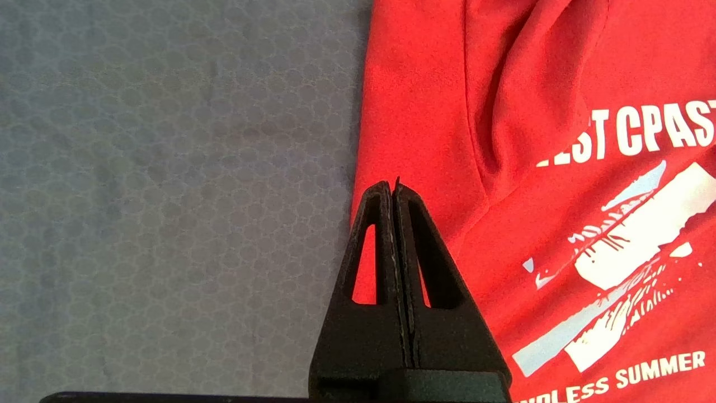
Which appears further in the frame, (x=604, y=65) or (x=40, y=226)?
(x=604, y=65)

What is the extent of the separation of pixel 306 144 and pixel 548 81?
10.4 cm

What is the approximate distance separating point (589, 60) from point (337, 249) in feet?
0.51

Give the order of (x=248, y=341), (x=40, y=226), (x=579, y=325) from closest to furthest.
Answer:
(x=40, y=226) → (x=248, y=341) → (x=579, y=325)

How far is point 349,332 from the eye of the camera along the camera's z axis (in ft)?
0.25

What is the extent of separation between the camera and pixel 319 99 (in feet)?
0.50

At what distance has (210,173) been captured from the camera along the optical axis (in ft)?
0.47

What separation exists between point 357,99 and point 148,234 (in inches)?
3.95

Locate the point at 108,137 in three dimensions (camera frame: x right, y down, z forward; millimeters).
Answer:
(-92, -25, 134)

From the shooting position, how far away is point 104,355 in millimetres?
146

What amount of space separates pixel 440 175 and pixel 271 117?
75mm

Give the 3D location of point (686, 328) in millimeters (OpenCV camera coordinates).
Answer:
(200, 75, 220)

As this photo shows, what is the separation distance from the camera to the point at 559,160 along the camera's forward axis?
7.05 inches

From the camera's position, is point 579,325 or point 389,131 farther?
point 579,325

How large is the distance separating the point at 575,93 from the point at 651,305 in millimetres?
148

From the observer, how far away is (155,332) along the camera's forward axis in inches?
5.90

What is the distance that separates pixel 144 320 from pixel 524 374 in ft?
0.63

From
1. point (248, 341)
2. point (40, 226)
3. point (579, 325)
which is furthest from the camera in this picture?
point (579, 325)

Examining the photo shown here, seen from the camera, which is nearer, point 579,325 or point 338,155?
point 338,155

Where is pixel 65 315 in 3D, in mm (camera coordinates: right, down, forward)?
(-113, 43, 139)

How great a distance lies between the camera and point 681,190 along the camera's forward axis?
0.20 meters

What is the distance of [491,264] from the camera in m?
0.18

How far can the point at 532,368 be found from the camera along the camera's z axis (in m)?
0.20
